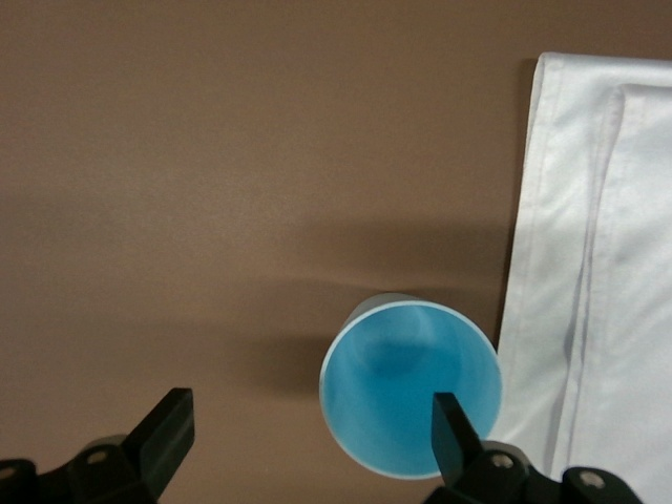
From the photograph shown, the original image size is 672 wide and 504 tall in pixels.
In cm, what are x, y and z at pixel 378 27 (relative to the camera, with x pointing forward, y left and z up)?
(23.7, -2.3, 13.4)

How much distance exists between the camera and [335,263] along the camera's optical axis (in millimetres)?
247

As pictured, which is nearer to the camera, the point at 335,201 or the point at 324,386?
the point at 324,386

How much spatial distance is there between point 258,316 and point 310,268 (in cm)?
4.4

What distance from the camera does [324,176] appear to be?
0.798 ft

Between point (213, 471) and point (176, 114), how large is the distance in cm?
22.3

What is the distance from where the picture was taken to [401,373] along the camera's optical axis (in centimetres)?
25.0

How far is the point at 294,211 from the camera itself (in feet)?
0.803

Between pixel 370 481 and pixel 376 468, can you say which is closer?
pixel 376 468

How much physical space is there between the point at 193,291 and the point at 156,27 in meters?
0.158

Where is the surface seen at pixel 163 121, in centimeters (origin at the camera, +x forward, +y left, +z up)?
(24.2, 10.5, 8.1)

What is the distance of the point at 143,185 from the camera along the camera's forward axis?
244 mm

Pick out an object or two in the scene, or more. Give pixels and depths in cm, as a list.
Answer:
- blue cup (411, 386): 23.8 cm

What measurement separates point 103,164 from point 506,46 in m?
0.250

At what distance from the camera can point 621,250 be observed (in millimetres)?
242

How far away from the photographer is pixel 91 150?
24.3 centimetres

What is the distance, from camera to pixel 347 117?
0.241m
